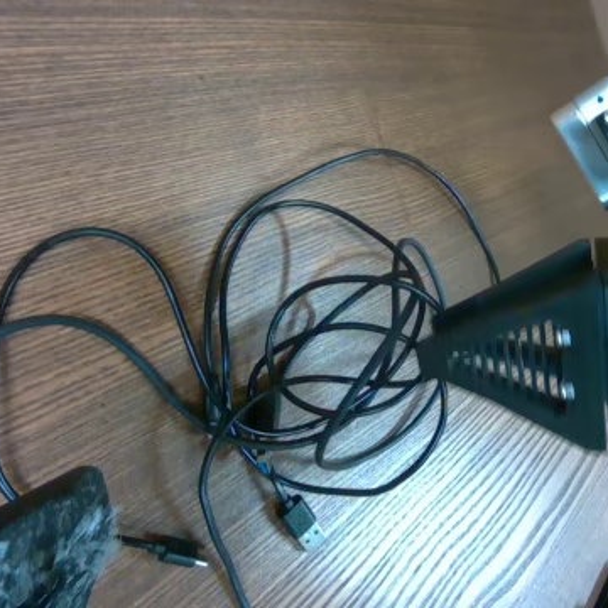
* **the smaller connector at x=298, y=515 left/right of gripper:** Left
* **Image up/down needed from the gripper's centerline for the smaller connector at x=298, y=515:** Down
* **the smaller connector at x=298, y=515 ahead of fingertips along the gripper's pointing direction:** 13 cm
